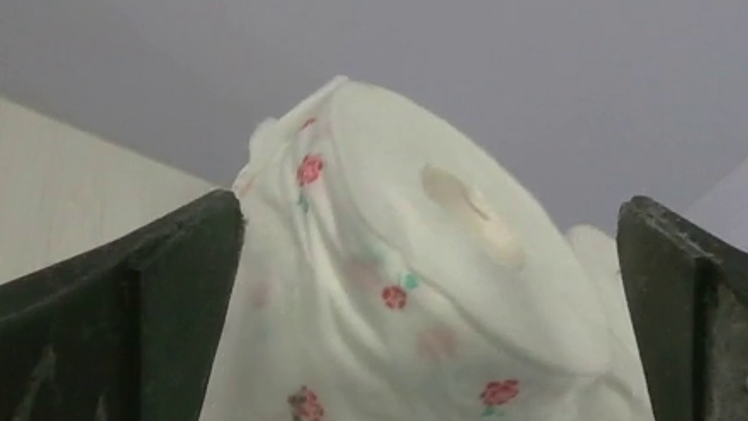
The white roll seen at (414, 325), left or right of the fingertips, and how much?
Left: 0.6 cm

